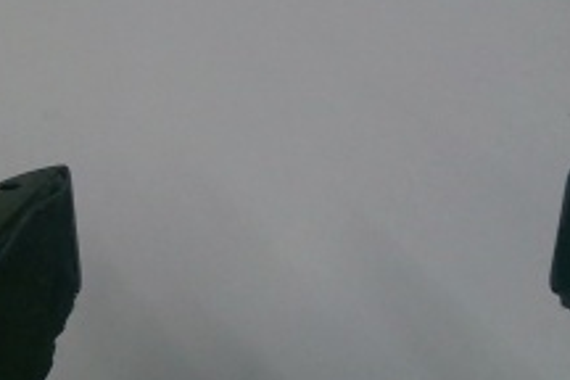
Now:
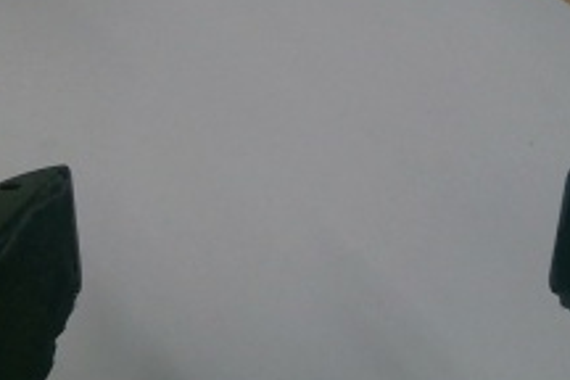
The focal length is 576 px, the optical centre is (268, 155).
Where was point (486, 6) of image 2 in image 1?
out of view
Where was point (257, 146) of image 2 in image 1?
[273, 116]
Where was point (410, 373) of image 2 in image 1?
[444, 362]
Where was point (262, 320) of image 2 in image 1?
[280, 304]
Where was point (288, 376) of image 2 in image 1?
[309, 365]
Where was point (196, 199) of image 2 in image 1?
[207, 173]
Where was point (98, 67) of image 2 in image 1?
[102, 33]
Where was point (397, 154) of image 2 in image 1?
[425, 125]
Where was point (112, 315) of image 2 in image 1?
[114, 298]
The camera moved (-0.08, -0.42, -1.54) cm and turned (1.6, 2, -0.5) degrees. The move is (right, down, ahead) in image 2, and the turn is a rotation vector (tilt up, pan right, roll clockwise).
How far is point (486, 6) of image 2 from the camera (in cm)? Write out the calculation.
In image 1: out of view, so can't triangulate
Depth ≈ 34.7 cm
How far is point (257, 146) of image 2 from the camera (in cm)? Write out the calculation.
In image 1: (273, 116)
Lens distortion: small
Corrected for the turn = (273, 116) rotated by (-1.6, -2, 0.5) degrees = (253, 132)
Shift in y = 132 − 146 = -14 px
Pixels from centre = 132 − 155 = -23 px
Depth = (focal length × move down − pixels from centre × move ahead) / shift = (576 × (-0.42) − (-23) × (-1.54)) / (-14) = (-241.92 − 35.42) / (-14) = -277.34 / (-14) = 19.8 cm
